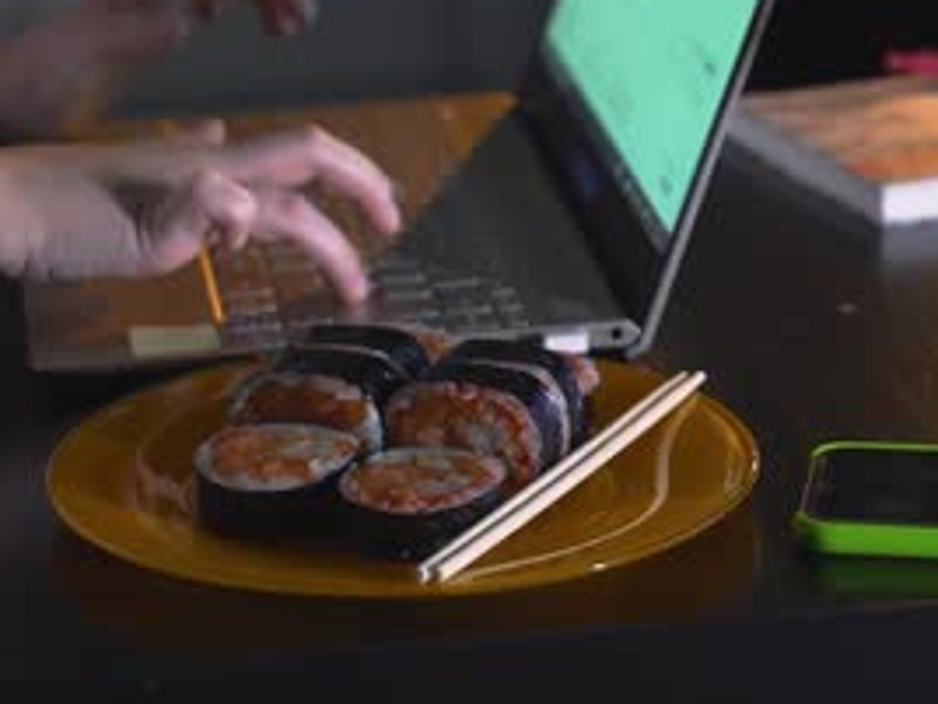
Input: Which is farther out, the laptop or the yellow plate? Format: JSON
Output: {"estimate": "laptop"}
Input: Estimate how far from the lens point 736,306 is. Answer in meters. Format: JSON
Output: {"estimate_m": 1.52}
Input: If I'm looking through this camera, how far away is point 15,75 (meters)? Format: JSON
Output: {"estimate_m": 1.70}
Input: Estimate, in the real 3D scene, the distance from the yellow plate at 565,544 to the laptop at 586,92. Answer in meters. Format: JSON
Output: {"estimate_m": 0.40}
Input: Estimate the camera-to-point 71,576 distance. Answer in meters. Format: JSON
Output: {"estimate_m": 1.28}
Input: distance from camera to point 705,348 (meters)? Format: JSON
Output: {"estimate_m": 1.47}
